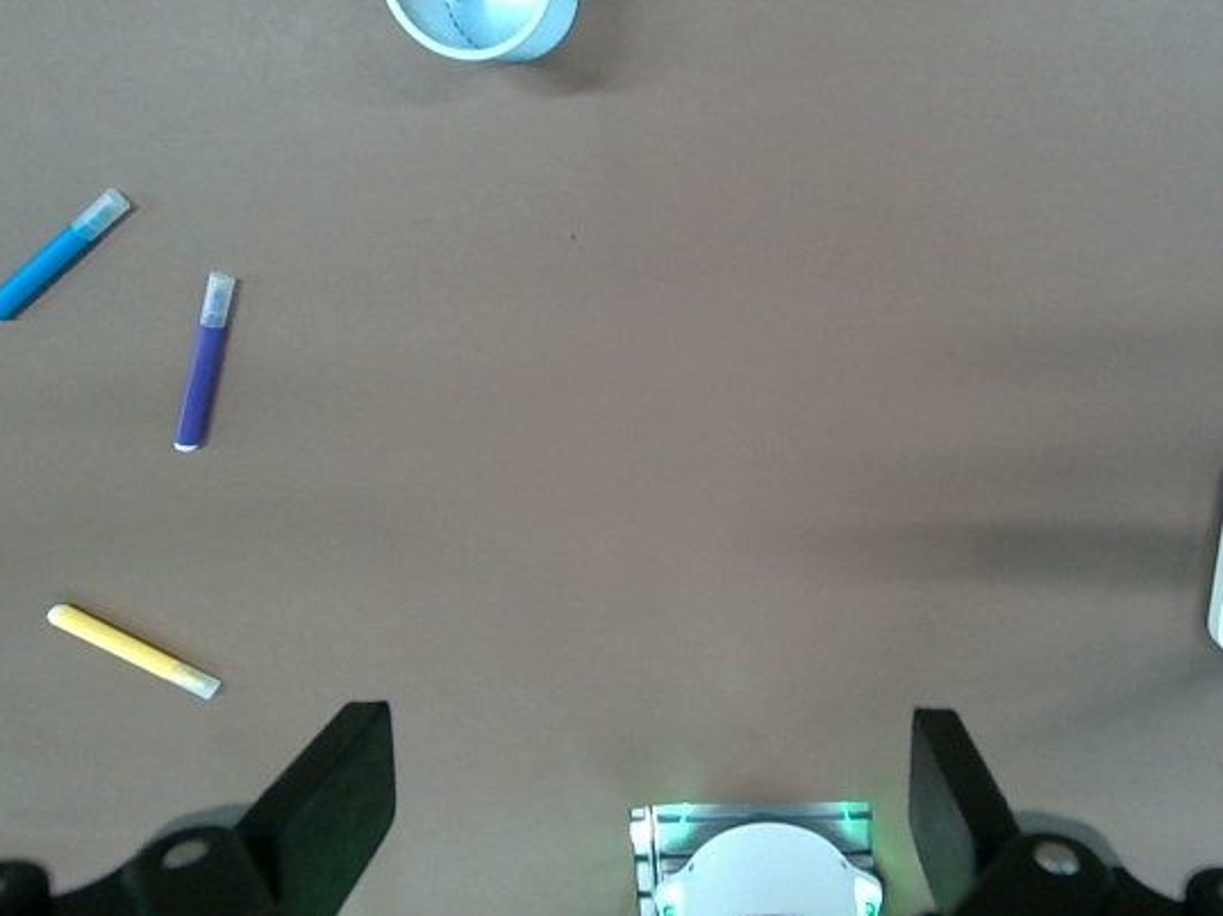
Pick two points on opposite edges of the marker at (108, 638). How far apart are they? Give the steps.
Actual size ≈ 13.5 cm
Edge pixels: (50, 609), (215, 691)
Size in the image = √((215 - 50)² + (691 - 609)²) = 184 px
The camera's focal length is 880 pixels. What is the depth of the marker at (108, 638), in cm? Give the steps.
Distance from the camera = focal length · actual size / size in the image = 880 · 13.5 / 184 = 64.6 cm
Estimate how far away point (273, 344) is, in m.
0.604
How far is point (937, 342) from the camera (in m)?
0.596
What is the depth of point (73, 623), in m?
0.662
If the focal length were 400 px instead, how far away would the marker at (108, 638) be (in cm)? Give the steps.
Distance from the camera = focal length · actual size / size in the image = 400 · 13.5 / 184 = 29.3 cm
